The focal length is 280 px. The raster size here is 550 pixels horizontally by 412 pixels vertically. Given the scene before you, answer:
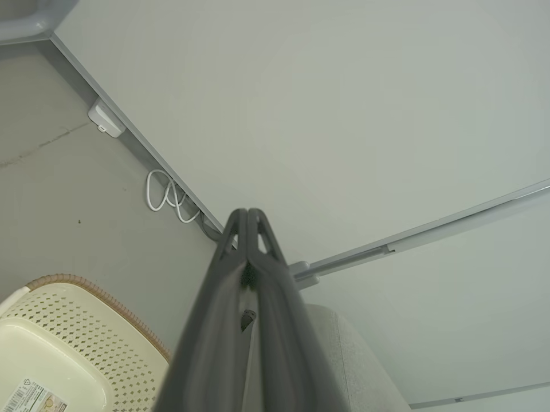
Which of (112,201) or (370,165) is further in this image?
(370,165)

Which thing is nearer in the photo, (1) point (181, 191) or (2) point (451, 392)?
(1) point (181, 191)

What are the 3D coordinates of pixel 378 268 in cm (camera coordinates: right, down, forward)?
(34.8, 20.9, 96.0)

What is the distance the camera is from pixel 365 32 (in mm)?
574

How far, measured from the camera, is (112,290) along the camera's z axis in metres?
0.559

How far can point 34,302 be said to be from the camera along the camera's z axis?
0.371 meters

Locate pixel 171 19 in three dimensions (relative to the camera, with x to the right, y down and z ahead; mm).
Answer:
(-222, -402, 565)

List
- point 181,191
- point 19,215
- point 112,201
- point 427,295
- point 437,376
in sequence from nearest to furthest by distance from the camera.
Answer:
point 19,215 < point 112,201 < point 181,191 < point 427,295 < point 437,376

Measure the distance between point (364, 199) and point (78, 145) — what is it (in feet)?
2.480

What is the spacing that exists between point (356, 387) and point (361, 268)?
450 mm

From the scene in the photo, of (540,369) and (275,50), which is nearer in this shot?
(275,50)

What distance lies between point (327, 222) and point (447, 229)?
351 mm

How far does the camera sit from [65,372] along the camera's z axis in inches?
16.43

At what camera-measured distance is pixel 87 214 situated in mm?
577

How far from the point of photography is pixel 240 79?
63.4 centimetres

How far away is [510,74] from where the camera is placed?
603 millimetres

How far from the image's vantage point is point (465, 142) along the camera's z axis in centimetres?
69.7

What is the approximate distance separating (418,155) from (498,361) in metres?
1.089

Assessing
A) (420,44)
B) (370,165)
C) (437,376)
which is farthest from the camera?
(437,376)

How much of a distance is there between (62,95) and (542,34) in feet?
3.515

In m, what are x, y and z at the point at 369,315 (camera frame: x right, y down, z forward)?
(0.365, 0.422, 1.103)

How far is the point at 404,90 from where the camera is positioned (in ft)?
2.086

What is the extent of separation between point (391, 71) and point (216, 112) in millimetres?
411
